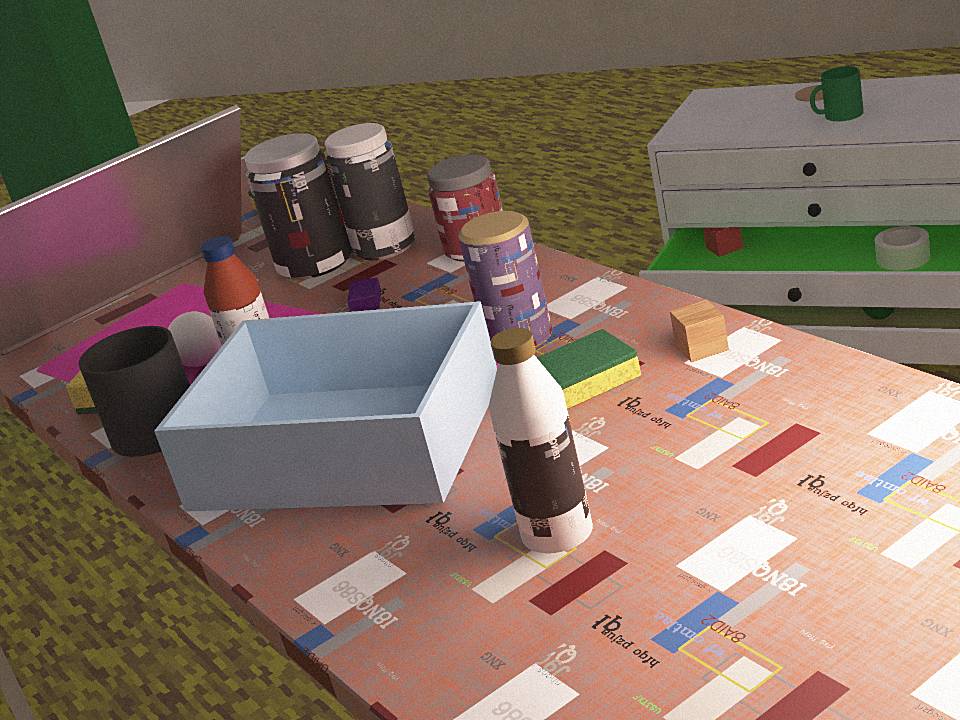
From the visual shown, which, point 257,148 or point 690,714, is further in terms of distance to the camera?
point 257,148

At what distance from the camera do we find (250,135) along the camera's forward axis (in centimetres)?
534.1

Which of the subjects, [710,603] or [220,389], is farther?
[220,389]

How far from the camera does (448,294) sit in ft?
4.926

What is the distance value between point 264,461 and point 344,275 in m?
0.459

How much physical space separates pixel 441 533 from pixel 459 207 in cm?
50.2

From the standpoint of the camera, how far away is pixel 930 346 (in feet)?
8.939

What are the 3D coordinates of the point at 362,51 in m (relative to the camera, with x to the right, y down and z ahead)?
(-0.449, -1.178, 5.496)

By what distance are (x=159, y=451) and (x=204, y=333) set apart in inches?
6.26

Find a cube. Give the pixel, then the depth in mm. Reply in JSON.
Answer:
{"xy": [699, 330], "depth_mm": 1255}

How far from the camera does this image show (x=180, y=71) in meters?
5.931

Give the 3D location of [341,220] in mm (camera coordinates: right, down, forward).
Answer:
(-156, -157, 1621)

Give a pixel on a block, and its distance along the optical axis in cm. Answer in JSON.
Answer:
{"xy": [364, 295], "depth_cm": 150.3}

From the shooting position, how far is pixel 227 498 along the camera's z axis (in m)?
1.214

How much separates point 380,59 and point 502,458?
4612mm

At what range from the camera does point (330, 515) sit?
1179 millimetres

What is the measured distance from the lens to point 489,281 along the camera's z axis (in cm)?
131.3

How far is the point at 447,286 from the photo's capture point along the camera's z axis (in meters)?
1.519

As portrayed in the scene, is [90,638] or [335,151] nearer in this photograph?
[335,151]
